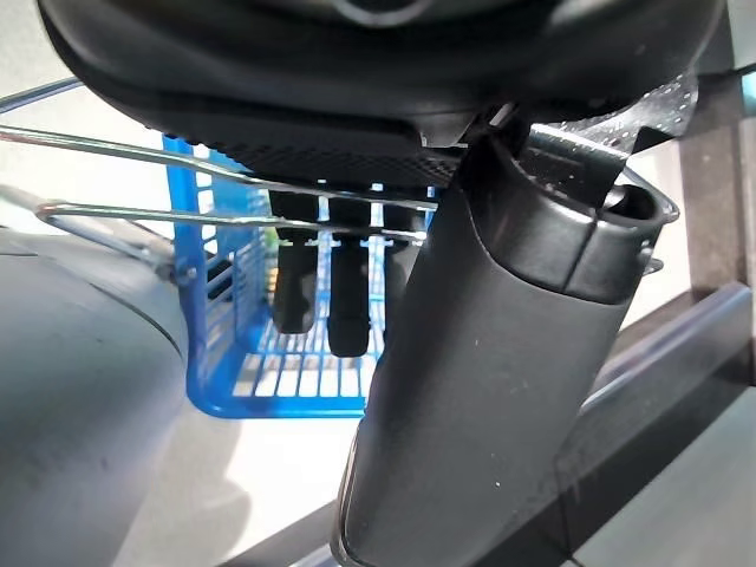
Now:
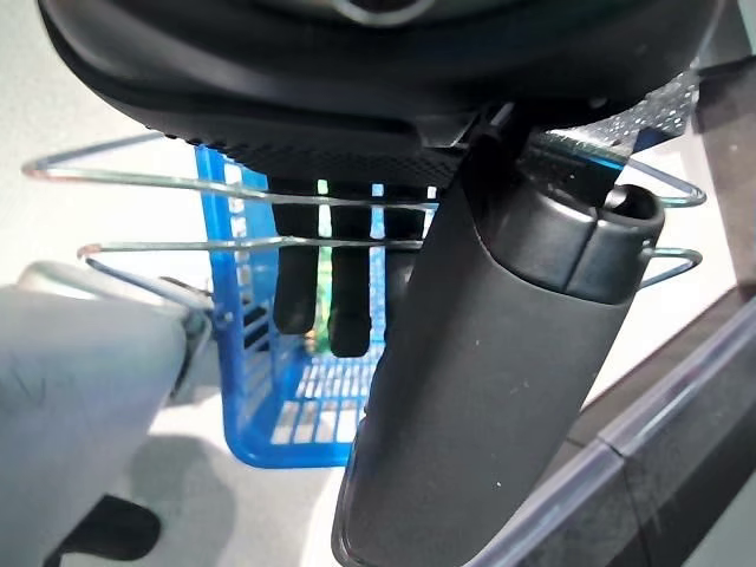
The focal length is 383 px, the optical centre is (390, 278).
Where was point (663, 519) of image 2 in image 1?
[582, 489]
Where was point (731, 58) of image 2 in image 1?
[715, 70]
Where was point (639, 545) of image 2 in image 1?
[557, 508]
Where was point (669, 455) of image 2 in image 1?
[595, 434]
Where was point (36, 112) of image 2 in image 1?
out of view
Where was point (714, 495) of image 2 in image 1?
[631, 473]
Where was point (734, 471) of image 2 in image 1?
[653, 455]
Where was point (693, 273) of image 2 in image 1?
[653, 277]
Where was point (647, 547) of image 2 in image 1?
[564, 511]
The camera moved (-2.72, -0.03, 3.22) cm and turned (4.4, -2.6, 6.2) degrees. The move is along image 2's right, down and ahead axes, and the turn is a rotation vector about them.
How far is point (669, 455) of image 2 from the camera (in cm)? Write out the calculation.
Match in image 1: (595, 434)
Lens distortion: small
Without the rotation = (595, 434) rotated by (-4.4, 2.6, -6.2) degrees = (644, 448)
Parallax in x = 644 - 669 = -25 px
Pixels from centre = 644 - 390 = 254 px
Depth = (focal length × move right - pixels from centre × move ahead) / parallax = (383 × (-2.72) - 254 × 3.22) / (-25) = (-1041.76 - 817.88) / (-25) = -1859.64 / (-25) = 74.4 cm
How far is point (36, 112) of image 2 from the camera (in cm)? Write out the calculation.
Match in image 1: out of view, so can't triangulate
Depth ≈ 50.5 cm
